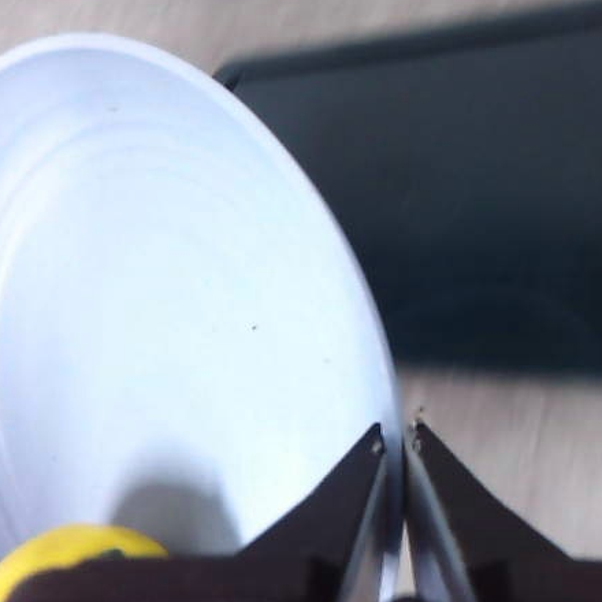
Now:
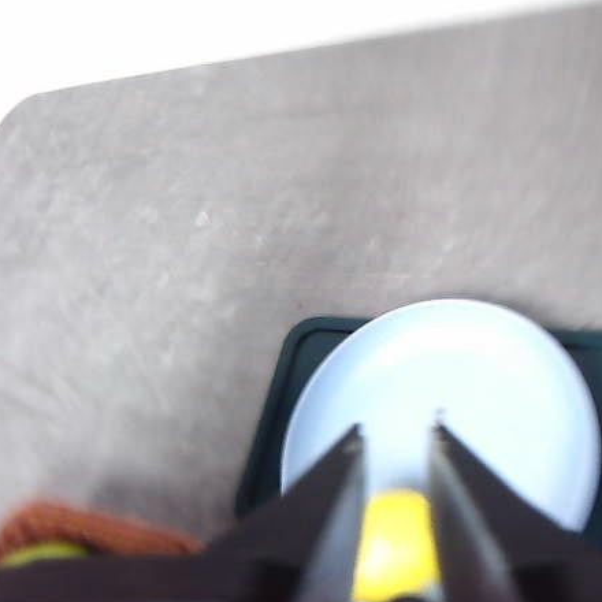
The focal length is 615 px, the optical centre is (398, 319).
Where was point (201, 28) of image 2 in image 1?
out of view
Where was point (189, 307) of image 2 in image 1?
hidden
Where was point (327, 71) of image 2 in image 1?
out of view
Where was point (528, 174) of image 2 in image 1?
out of view
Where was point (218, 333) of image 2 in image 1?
hidden
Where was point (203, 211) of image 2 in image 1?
out of view
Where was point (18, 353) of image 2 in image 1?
out of view
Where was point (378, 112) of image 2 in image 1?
out of view
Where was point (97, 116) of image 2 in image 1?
out of view
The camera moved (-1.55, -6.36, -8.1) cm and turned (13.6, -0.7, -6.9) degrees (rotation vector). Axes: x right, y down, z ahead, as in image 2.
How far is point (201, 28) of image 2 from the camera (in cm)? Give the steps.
Match in image 1: out of view, so can't triangulate
Estimated depth ≈ 62.2 cm
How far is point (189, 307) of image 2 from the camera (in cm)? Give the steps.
Match in image 1: hidden, so can't triangulate
Estimated depth ≈ 52.9 cm
